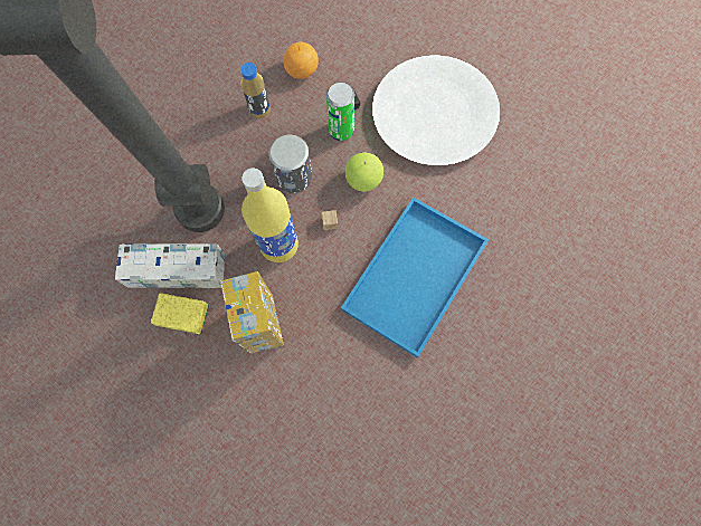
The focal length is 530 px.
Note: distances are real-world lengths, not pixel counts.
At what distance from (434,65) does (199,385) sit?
809 mm

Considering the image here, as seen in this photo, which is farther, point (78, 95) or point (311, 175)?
point (311, 175)

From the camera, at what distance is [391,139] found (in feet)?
3.593

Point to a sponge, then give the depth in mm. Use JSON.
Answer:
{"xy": [180, 314], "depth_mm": 977}

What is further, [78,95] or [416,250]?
[416,250]

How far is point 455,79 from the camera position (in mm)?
1143

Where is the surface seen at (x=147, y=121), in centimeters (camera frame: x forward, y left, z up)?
(70.3, 27.4, 19.1)

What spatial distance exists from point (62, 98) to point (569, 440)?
123.0 centimetres

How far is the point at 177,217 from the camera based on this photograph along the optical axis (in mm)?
1028

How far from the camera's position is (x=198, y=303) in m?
0.984

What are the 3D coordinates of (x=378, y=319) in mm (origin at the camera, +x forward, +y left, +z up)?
(1003, -51, -106)

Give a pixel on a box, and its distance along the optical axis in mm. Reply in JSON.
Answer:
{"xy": [170, 266], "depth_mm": 967}

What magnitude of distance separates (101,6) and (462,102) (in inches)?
33.90

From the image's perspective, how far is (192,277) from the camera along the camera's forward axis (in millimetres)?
961

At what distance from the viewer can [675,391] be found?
97.2 centimetres

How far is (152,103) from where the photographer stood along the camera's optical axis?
44.87 inches

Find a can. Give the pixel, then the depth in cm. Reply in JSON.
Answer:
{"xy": [291, 163], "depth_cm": 97.7}

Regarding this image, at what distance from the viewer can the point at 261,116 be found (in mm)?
1122

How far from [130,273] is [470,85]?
783mm
